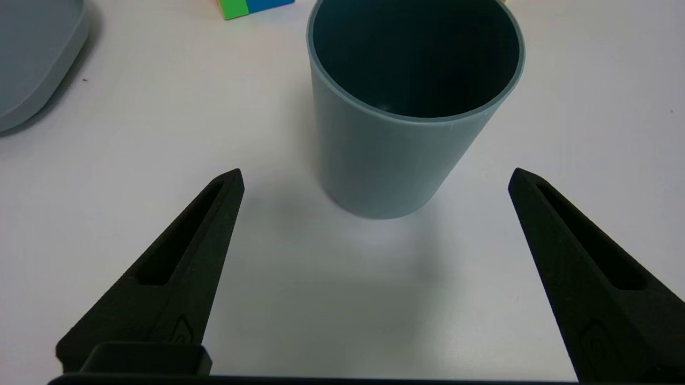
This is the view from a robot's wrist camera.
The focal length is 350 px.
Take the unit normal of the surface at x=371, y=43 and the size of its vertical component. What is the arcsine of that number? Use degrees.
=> 3°
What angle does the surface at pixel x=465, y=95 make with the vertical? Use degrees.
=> 1°
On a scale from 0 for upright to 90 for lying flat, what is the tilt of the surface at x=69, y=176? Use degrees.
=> 90°
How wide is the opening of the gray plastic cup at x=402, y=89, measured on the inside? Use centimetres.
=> 6.3 centimetres
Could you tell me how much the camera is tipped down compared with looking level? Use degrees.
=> 66°
